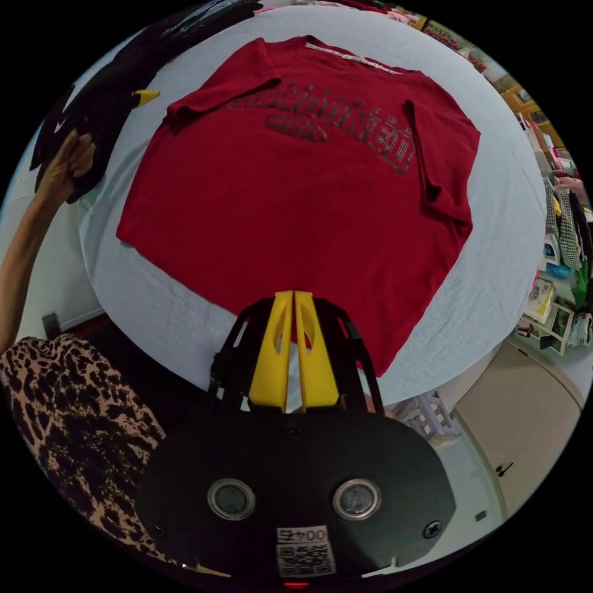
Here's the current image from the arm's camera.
The distance between the lens and the spot at (x=202, y=267) is 174 millimetres.
Measured from the camera, the spot at (x=364, y=193) is 137 millimetres away.
The scene depth at the spot at (x=407, y=164) is 121 millimetres.
The real-world distance between the spot at (x=266, y=383) and the spot at (x=383, y=377) is approximately 187 millimetres.
The camera is separated from the spot at (x=361, y=175) by 132 millimetres.
The nearer to the camera, of the spot at (x=383, y=377) and the spot at (x=266, y=383), is the spot at (x=266, y=383).
